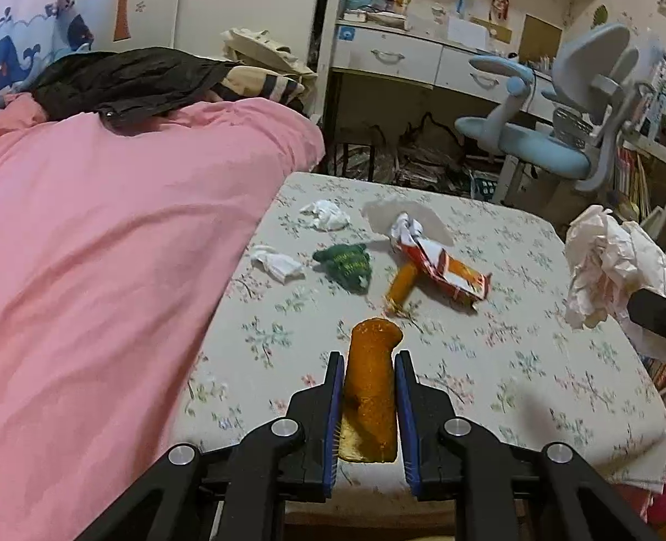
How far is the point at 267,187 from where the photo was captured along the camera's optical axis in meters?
0.52

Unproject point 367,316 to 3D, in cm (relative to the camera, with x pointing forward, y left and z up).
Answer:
(32.2, -3.3, -4.4)

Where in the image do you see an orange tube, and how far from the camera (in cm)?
[403, 283], 33.9 cm

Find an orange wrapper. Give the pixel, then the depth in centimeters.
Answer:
[372, 387], 10.5 centimeters

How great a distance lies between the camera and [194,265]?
316mm

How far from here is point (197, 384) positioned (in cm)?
23.2

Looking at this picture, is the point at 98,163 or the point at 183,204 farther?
the point at 98,163

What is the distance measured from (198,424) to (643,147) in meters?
1.26

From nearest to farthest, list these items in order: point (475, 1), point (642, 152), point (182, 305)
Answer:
point (182, 305), point (642, 152), point (475, 1)

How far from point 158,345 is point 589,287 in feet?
0.98

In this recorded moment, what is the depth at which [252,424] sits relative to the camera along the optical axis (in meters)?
0.21

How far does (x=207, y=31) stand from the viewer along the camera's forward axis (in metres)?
1.02

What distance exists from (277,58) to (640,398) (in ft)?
3.95

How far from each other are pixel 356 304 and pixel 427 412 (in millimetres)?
251

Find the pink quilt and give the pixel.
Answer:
(65,277)

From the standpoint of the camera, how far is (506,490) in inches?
2.02

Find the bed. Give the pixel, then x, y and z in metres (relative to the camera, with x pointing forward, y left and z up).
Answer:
(560, 360), at (0.287, -0.236, -0.094)

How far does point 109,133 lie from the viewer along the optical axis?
49.5cm

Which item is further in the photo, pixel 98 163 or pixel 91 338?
pixel 98 163

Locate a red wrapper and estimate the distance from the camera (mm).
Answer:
[450, 272], 354 mm

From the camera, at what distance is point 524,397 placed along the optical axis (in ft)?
0.82

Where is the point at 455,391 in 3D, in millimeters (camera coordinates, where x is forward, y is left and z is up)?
(256, -101, -101)
